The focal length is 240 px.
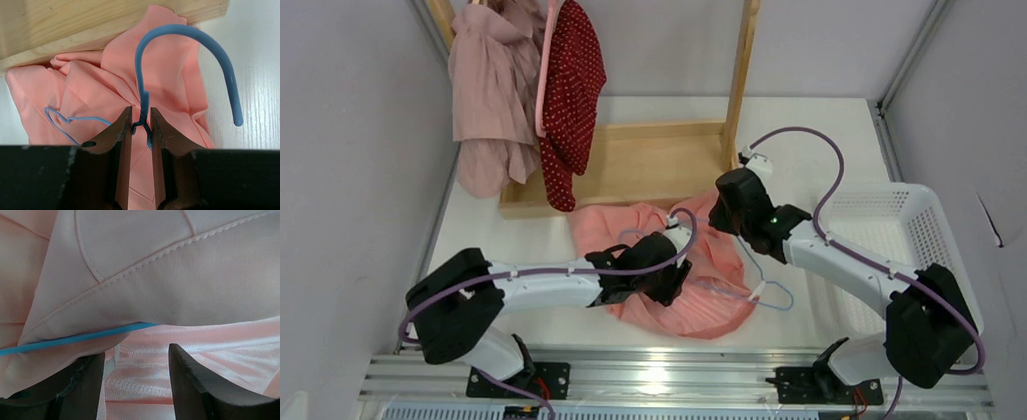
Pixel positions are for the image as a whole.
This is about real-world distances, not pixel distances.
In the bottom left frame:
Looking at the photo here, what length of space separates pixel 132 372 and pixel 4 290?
9.3 centimetres

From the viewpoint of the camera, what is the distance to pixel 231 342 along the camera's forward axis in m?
0.171

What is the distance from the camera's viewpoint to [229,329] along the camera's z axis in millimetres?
168

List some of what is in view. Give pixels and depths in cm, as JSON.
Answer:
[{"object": "skirt", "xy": [186, 277], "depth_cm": 9.3}]

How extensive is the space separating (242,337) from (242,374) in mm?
30

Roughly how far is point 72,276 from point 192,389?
0.068 m

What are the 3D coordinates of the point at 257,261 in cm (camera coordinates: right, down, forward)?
(4.3, -2.0, 8.9)

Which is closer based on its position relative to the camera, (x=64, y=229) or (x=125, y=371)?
(x=64, y=229)

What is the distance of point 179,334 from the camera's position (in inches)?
6.50

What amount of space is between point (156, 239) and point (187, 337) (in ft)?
0.290

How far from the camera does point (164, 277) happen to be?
0.094m

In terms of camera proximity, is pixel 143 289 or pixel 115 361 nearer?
pixel 143 289

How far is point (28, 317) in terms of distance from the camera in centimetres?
12.0

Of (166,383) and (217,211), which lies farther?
(166,383)

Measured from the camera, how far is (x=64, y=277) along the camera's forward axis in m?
0.107

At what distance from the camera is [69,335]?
122 millimetres

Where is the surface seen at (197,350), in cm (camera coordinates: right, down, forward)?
(4.1, 2.5, 17.0)

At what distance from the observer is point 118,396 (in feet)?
0.550
